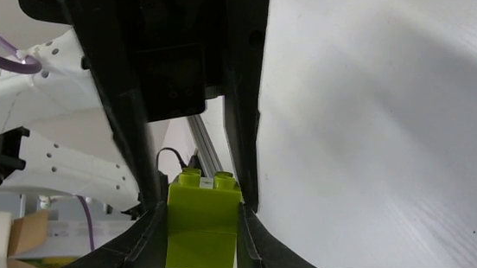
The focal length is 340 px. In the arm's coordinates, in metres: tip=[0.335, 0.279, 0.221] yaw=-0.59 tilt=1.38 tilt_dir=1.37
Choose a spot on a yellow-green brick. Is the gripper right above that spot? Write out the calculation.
Yellow-green brick: pixel (203, 205)
Spot straight below the gripper: (467, 228)
Offset right in the image ≈ 0.002 m
Offset up in the image ≈ 0.002 m
Image right, in the arm's axes = (cos(yaw), sin(yaw)) = (cos(-0.59), sin(-0.59)) = (0.831, -0.556)
Image up, in the arm's axes = (-sin(yaw), cos(yaw)) = (0.556, 0.831)
Move = offset right × image right + offset up × image up = 0.002 × (0.831, -0.556) + 0.002 × (0.556, 0.831) = (0.003, 0.001) m
Goal = tip + move = (0.335, 0.279) + (0.003, 0.001) = (0.338, 0.280) m
Distance to move = √(0.003² + 0.001²) = 0.003 m
Lined up (within 0.02 m)? 0.003 < 0.02, so yes
